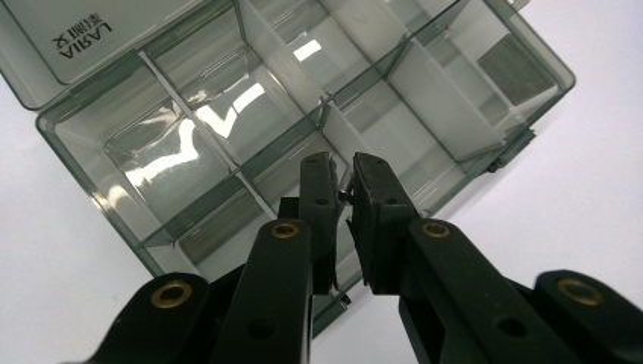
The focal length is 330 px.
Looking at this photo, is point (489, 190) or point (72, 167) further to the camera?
point (489, 190)

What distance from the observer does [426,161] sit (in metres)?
0.181

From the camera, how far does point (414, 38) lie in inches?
5.70

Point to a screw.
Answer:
(346, 196)

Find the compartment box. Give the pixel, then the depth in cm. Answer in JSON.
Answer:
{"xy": [250, 144], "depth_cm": 17.3}

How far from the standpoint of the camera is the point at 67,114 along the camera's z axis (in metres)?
0.137

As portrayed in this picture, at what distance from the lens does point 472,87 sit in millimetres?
189

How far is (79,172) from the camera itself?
12.8 cm

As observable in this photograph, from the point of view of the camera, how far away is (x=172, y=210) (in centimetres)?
16.5

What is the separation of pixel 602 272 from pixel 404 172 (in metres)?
0.127

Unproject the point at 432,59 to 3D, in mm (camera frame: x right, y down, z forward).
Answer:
(49, -54, 145)

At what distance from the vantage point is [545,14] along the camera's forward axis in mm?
203

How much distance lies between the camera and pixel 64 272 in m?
0.158

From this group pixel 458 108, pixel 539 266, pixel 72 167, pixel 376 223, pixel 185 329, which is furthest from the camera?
pixel 539 266

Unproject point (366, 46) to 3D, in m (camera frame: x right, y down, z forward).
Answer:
(0.024, -0.074, 0.178)

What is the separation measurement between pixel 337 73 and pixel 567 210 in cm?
15.3

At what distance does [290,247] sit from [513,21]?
0.159 metres

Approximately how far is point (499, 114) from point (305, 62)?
11.5 cm

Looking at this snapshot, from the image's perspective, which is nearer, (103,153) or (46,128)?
(46,128)
